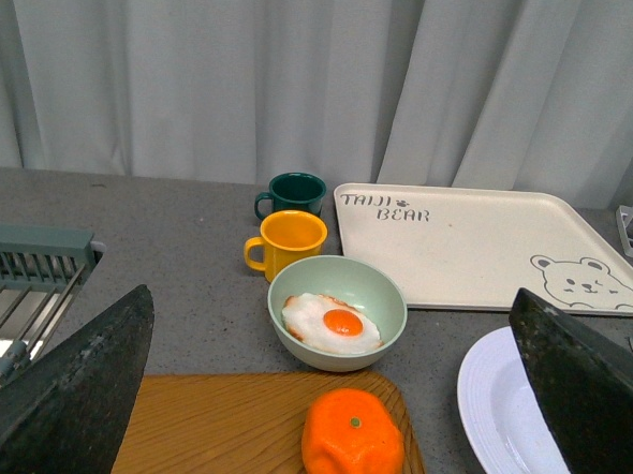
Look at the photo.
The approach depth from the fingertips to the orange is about ten centimetres.
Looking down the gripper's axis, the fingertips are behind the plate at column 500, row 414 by fifteen centimetres.
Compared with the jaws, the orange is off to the right.
